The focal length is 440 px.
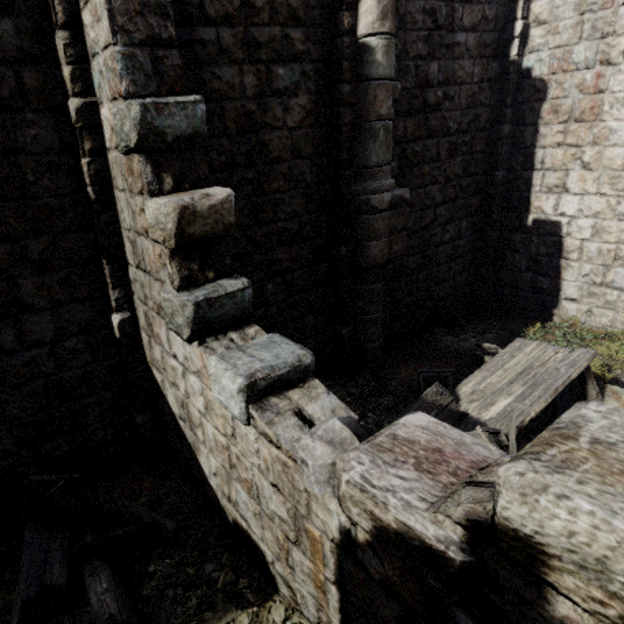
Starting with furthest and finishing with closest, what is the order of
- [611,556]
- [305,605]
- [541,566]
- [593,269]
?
[593,269] → [305,605] → [541,566] → [611,556]

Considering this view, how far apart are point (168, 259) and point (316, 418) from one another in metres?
2.24

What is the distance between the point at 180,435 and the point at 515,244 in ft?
30.6

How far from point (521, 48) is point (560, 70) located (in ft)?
3.26

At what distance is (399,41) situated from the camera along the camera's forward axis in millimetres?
8252

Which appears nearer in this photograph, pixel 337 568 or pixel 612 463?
pixel 612 463

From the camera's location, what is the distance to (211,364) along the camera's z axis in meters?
4.03

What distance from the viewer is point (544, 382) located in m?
6.63

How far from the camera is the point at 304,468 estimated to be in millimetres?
3218

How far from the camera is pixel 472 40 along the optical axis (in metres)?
9.44

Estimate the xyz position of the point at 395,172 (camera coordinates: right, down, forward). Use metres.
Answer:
(1.54, -2.64, 8.56)

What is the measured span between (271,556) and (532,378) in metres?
4.74

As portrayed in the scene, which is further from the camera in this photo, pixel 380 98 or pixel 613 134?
pixel 613 134

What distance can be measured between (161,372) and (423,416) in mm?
3794

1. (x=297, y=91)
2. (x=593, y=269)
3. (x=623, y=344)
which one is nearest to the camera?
(x=297, y=91)

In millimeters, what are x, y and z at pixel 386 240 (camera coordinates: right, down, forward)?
(1310, -1290, 8158)

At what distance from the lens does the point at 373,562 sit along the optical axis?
2878mm

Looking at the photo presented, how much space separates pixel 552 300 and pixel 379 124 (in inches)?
251

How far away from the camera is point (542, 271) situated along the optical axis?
1098cm

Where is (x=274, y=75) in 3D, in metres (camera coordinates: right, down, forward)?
(-0.61, -3.63, 6.81)

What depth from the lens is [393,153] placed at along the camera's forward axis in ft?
27.7

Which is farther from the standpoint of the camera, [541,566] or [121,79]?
[121,79]

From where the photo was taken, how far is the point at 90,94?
499cm
